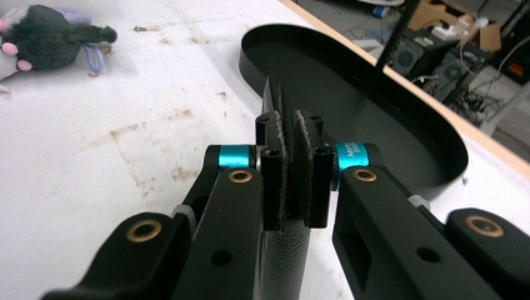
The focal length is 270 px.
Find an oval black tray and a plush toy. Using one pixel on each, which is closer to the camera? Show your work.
Oval black tray: pixel (380, 115), depth ≈ 33.1 cm
Plush toy: pixel (46, 33), depth ≈ 25.0 cm
Compare the depths: 25.0 < 33.1
Answer: plush toy
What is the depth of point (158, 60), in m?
0.32
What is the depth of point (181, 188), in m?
0.21
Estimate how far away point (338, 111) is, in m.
0.32
